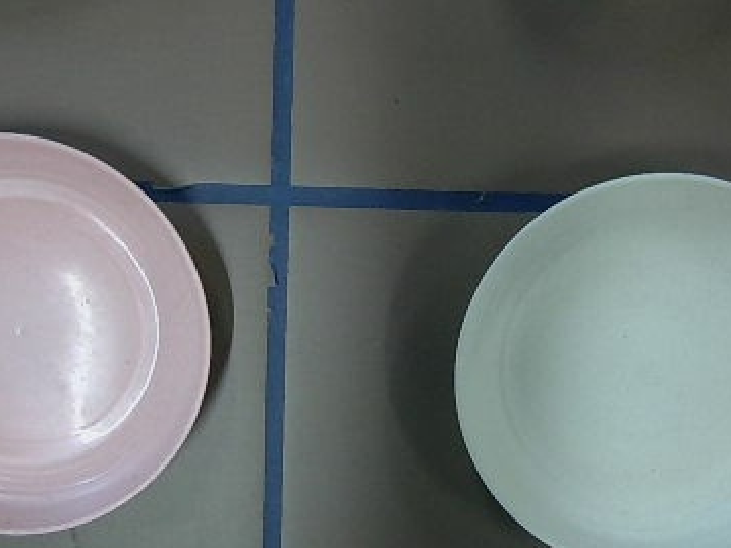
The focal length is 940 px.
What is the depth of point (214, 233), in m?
0.487
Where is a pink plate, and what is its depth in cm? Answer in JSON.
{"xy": [7, 310], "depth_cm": 49.1}
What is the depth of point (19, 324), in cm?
49.3
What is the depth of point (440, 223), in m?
0.484
